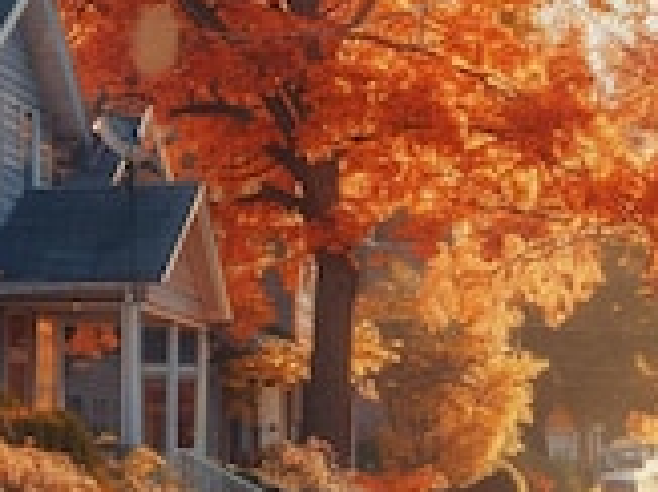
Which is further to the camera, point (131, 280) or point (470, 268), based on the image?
point (470, 268)

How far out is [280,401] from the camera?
47.9m

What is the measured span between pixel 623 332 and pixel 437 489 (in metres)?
22.7

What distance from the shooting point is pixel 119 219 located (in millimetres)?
29967

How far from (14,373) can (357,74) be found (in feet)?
19.0

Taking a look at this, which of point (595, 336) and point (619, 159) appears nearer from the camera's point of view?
point (619, 159)

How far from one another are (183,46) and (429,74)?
10.1ft

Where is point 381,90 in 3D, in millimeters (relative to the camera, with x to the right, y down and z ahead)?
(657, -1944, 34415)

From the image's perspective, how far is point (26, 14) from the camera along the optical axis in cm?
3122

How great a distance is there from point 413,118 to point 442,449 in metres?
15.9

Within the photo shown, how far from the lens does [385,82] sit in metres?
34.5

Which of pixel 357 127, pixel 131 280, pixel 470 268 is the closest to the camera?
pixel 131 280

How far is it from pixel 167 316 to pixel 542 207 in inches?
341

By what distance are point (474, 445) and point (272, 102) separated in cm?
1558

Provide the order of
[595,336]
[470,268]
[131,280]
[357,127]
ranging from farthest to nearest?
[595,336] > [470,268] > [357,127] > [131,280]

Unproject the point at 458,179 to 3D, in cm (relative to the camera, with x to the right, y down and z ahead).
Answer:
(171, -89, 3649)

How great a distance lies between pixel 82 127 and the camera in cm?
3358

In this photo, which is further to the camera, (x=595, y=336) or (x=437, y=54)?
(x=595, y=336)

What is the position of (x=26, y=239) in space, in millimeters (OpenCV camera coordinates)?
(-3235, -64, 30082)

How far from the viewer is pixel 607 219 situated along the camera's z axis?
119ft

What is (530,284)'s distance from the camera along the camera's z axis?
140 ft

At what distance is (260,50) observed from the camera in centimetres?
3377

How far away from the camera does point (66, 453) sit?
24.3 m
